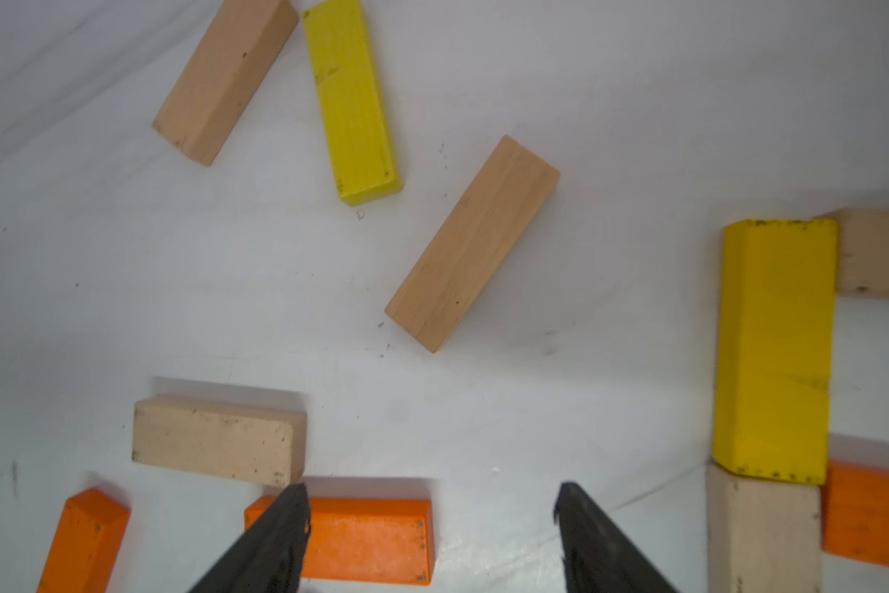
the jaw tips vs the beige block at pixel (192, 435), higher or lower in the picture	lower
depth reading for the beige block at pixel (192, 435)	171 millimetres
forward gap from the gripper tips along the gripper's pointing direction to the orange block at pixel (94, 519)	51 millimetres
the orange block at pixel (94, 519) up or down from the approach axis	down
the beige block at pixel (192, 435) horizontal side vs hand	left
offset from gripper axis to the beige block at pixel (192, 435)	left by 116 millimetres; down by 41 millimetres
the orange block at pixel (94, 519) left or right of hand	left
